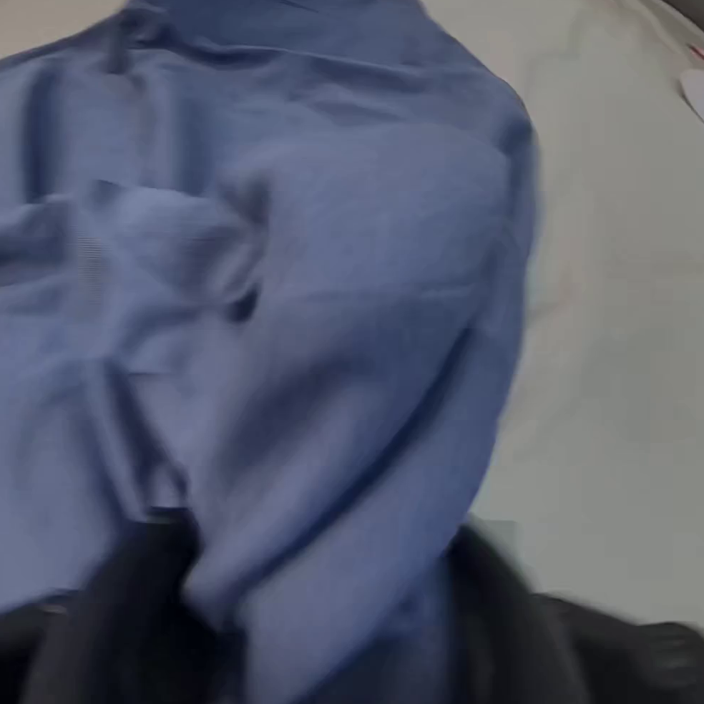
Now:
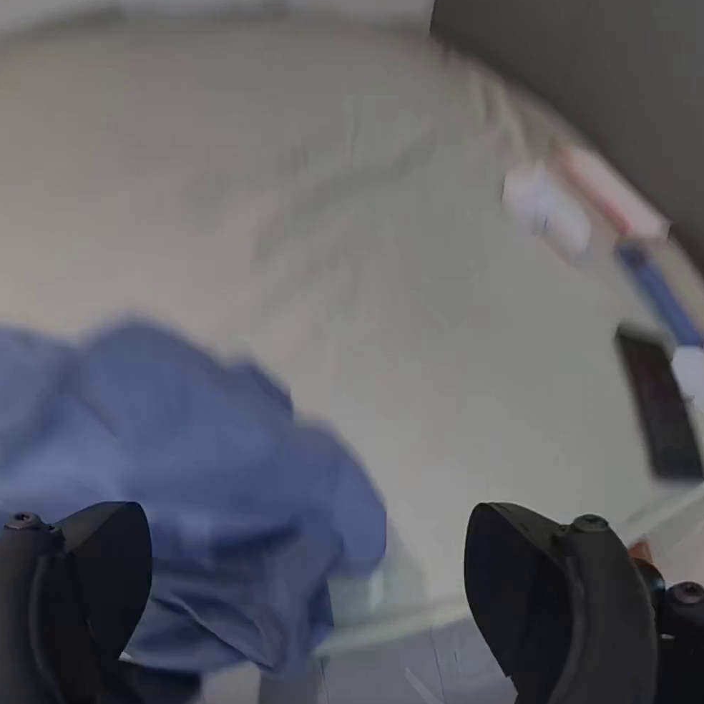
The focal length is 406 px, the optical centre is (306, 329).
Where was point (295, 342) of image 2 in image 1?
[575, 352]
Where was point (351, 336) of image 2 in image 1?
[642, 330]
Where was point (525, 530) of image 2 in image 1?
on the gripper
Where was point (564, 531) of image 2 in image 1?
on the gripper
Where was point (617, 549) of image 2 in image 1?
on the gripper
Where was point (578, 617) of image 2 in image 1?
on the gripper
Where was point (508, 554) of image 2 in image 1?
on the gripper
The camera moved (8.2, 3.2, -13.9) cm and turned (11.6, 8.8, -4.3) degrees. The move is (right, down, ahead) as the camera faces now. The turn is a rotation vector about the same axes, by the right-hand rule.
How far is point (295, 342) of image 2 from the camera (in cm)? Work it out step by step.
In image 1: (575, 352)
Lens distortion: too large to triangulate
Depth ≈ 27.2 cm
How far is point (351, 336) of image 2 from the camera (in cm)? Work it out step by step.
In image 1: (642, 330)
Lens distortion: too large to triangulate
Depth ≈ 28.2 cm
